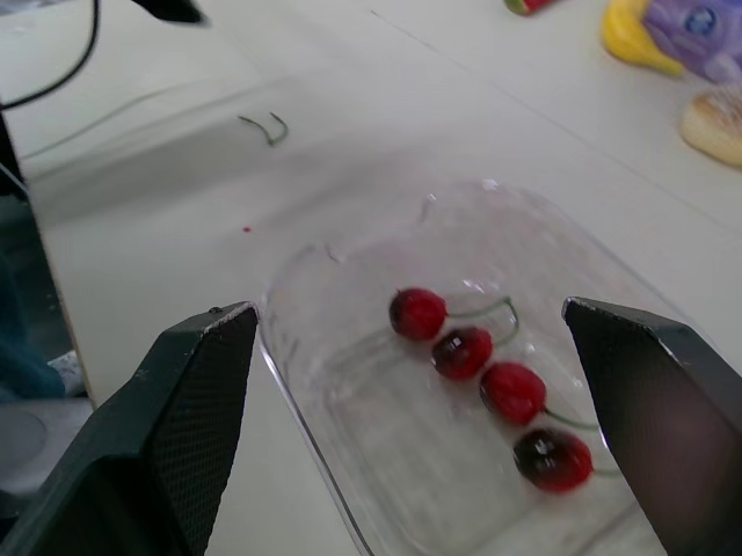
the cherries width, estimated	3 cm.
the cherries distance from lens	22 cm.
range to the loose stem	39 cm.
